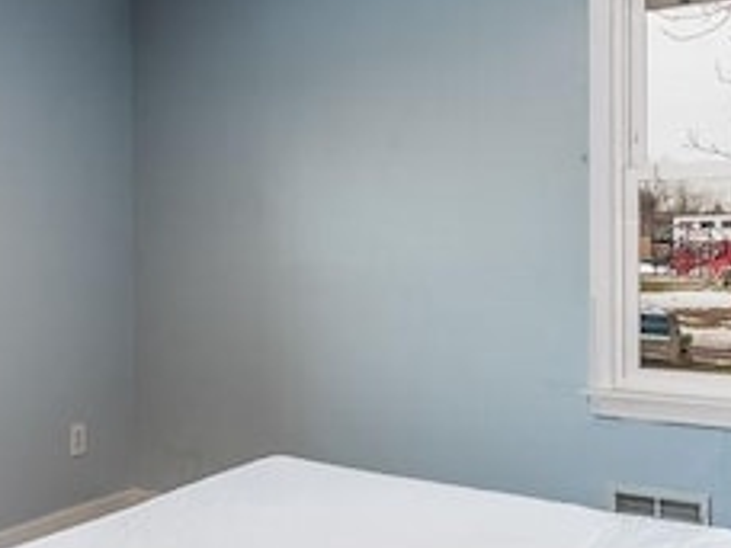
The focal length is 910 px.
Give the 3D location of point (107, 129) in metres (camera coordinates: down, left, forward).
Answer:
(-0.63, 1.14, 3.81)

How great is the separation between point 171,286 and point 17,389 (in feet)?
2.61

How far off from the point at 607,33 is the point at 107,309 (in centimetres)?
225

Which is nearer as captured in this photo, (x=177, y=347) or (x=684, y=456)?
(x=684, y=456)

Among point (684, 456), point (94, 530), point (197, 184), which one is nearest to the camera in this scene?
point (94, 530)

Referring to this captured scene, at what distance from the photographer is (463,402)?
3289 millimetres

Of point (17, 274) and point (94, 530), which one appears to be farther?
point (17, 274)

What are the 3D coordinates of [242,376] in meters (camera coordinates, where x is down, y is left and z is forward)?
(0.42, 0.53, 3.71)

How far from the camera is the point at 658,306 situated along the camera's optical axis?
3110 millimetres

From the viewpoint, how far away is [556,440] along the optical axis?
3146 millimetres

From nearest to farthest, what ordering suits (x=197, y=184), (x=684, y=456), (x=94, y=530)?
(x=94, y=530), (x=684, y=456), (x=197, y=184)

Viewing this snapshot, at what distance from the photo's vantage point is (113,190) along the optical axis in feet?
12.7

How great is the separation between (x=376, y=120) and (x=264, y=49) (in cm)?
59

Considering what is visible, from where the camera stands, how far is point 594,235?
3.08 metres

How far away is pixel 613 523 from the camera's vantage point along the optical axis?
221cm

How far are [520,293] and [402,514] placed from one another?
117 centimetres

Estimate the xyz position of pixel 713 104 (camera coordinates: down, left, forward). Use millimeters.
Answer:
(-531, -1047, 3011)

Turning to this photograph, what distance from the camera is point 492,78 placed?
3214 mm

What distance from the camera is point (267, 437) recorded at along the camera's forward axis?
3670mm

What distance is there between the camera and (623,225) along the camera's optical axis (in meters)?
3.08

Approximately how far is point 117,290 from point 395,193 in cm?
135

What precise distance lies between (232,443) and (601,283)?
1.62 metres

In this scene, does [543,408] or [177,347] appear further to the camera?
[177,347]
